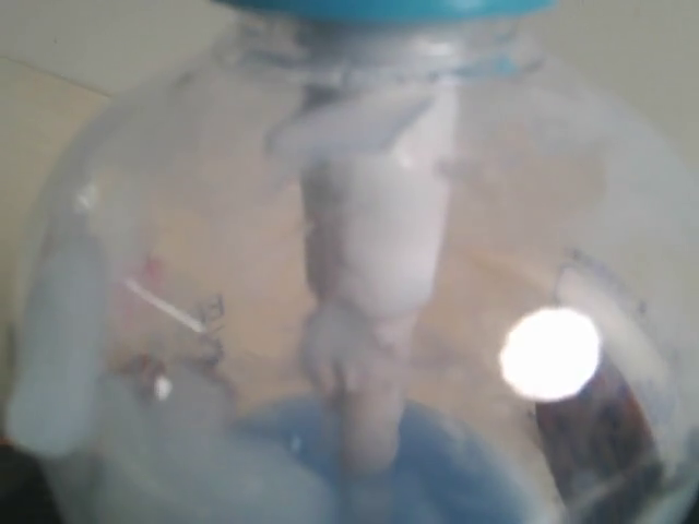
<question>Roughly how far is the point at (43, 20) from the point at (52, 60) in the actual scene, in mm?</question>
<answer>39 mm.</answer>
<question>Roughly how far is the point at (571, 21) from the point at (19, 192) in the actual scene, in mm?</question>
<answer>366 mm.</answer>
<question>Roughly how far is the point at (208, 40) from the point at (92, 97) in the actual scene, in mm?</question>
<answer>166 mm.</answer>
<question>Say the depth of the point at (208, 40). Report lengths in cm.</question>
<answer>39.9 cm.</answer>
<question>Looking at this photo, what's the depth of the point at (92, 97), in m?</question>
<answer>0.499 m.</answer>
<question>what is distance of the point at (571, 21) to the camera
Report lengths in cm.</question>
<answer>26.6 cm.</answer>
